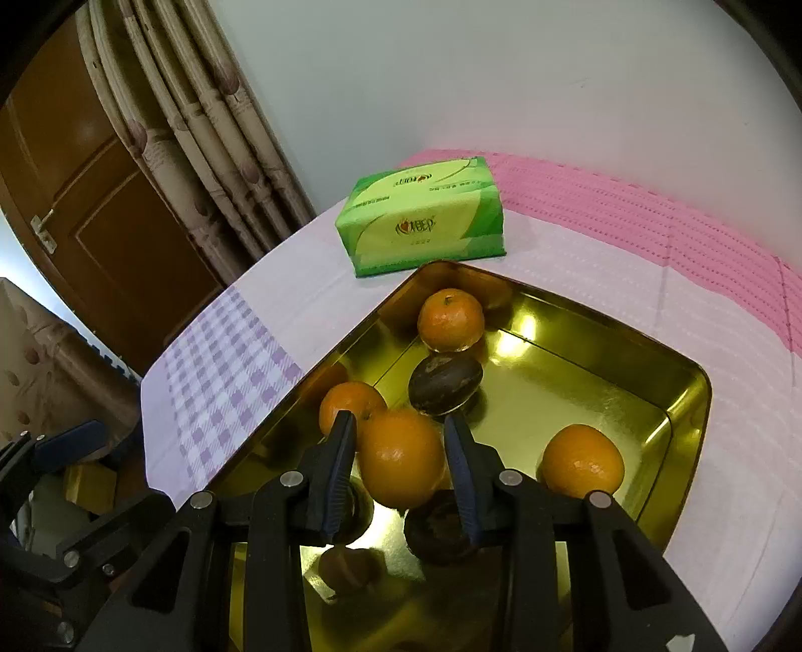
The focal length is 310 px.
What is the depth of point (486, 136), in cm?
37.1
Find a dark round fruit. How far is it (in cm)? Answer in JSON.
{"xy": [432, 528], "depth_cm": 11.3}
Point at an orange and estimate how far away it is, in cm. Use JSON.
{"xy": [580, 463], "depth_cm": 10.4}
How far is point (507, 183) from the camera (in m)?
0.317
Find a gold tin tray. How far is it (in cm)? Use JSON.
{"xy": [558, 363], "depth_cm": 16.6}
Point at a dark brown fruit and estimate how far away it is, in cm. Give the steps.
Location: (444, 381)
Edge pixels: (408, 386), (481, 381)
Apparent size = sqrt((481 - 408)**2 + (386 - 381)**2) = 73 px
Real size ~ 3.8 cm
Distance from the camera = focal length * real size / apparent size = 310 * 3.8 / 73 = 16.1 cm
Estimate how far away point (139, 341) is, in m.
0.935
